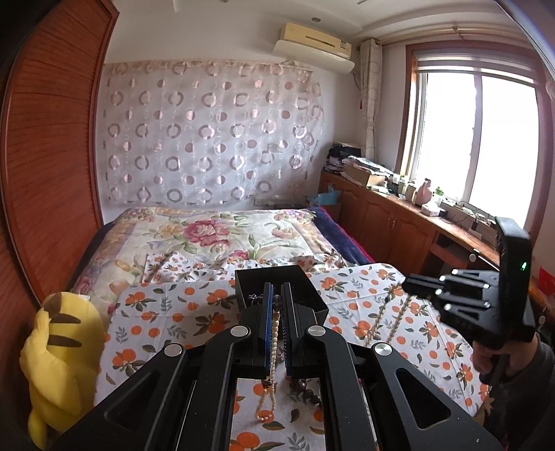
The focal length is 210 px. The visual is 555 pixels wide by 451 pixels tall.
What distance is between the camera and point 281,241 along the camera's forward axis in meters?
1.176

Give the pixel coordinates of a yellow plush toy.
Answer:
[59,354]

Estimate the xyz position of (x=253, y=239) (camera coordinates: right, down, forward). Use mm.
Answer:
(-133, 17, 1171)

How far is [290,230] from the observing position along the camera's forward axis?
4.334ft

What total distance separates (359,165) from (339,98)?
0.943 m

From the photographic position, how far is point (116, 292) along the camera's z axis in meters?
0.579

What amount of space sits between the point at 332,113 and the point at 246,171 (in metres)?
1.191

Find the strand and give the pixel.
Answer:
(378, 319)

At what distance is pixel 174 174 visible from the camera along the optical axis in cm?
185.3

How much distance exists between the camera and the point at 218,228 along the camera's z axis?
1220 millimetres

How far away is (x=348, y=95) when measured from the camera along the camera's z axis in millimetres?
2000

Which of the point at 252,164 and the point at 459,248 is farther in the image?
the point at 252,164

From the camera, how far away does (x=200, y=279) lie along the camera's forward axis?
771 millimetres

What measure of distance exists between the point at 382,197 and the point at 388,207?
101mm

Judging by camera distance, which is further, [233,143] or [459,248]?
[233,143]

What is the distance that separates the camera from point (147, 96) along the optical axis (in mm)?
1394

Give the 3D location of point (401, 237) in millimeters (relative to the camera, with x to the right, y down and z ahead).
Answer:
(936, 7, 1412)

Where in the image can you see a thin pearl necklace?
(272,350)

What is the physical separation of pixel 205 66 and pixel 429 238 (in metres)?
2.351

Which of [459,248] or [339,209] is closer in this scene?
[459,248]
